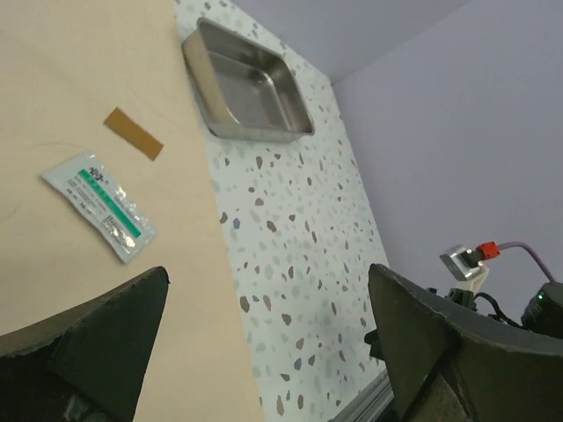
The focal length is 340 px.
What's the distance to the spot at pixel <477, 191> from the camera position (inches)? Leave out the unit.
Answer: 30.0
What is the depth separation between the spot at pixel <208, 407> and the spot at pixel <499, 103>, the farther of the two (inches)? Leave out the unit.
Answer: 17.3
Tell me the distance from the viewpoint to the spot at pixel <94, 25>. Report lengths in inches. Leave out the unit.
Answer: 13.6
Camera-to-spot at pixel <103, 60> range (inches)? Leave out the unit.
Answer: 13.4
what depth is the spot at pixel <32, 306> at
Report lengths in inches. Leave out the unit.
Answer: 8.9
